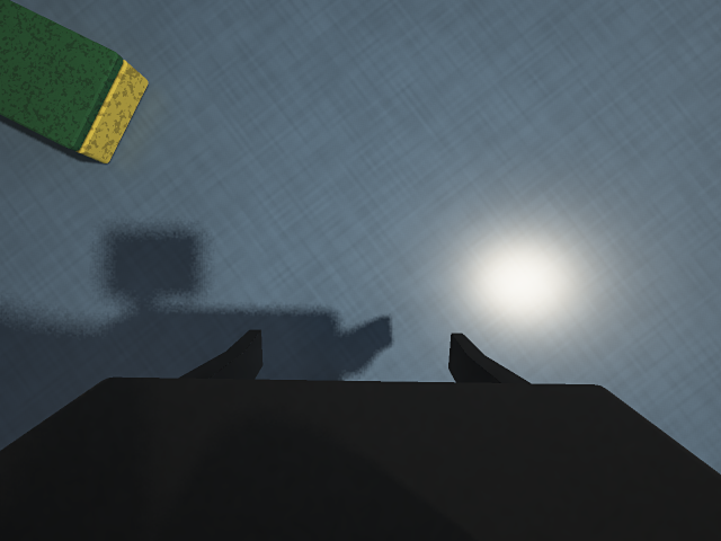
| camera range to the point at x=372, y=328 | 7.9 inches |
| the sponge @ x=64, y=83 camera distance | 7.0 inches |
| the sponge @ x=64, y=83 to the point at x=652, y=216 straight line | 13.7 inches |
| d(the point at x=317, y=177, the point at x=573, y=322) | 7.1 inches |
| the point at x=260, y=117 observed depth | 8.0 inches |
